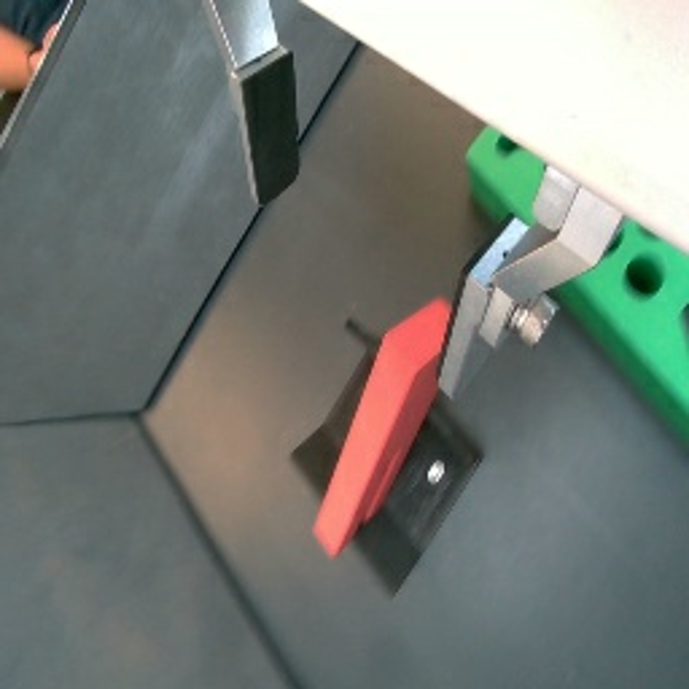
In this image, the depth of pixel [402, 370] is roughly 229 millimetres.
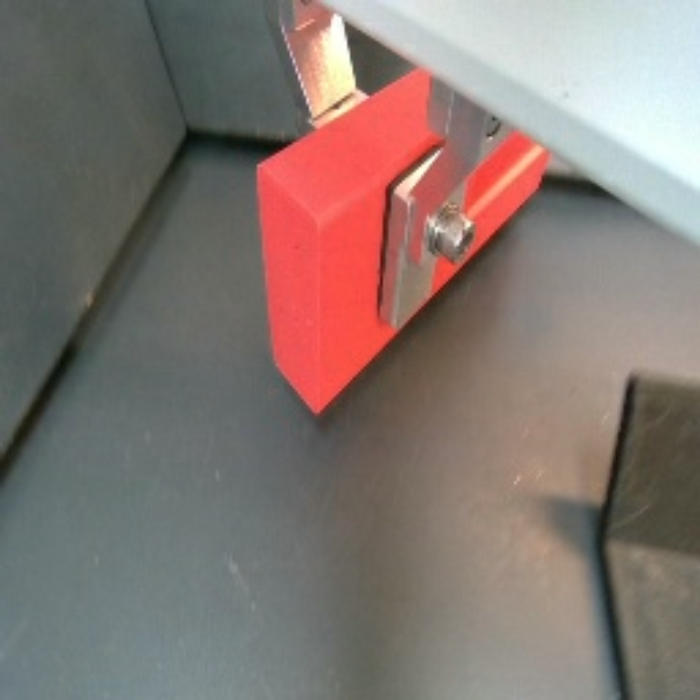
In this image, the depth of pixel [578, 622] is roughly 130 millimetres.
